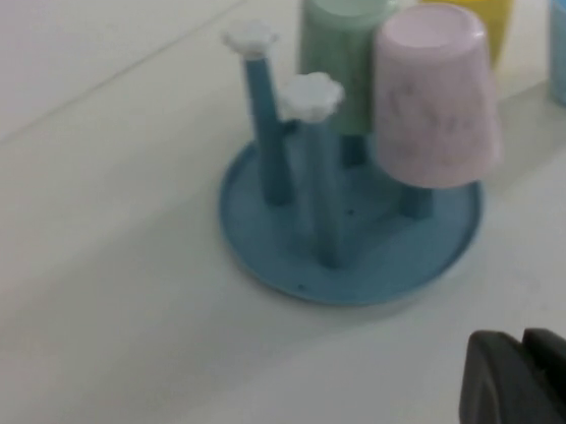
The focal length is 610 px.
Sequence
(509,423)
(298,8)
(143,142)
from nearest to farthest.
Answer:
(509,423) → (143,142) → (298,8)

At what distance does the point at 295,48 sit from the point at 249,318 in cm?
30.4

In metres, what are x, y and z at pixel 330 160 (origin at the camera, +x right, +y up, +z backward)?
(0.026, 0.029, -0.343)

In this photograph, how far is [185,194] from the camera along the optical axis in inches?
18.66

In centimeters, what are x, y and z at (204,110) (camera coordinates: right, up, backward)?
(-7.0, 9.0, -54.3)

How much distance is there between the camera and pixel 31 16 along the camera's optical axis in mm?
514

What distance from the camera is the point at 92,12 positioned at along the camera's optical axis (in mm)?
548

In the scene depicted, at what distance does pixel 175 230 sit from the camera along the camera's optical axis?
450 millimetres

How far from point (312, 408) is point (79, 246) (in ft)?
0.702

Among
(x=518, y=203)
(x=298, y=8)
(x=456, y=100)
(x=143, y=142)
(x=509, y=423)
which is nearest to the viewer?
(x=509, y=423)

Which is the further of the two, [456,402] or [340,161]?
[340,161]

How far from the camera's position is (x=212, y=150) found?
0.505m

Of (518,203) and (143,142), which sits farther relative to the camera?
(143,142)

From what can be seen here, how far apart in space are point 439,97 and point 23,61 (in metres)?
0.370

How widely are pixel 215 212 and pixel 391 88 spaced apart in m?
0.179

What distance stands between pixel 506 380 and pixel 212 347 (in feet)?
1.003

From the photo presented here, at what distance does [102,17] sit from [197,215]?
0.226 m

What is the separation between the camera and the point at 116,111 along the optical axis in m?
0.556

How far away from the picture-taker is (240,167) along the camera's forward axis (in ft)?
1.574

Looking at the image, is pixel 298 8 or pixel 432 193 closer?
pixel 432 193

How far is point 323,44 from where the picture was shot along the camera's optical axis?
1.181 ft

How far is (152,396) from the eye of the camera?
364mm

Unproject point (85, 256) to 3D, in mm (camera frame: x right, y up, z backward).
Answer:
(-144, -33, -445)
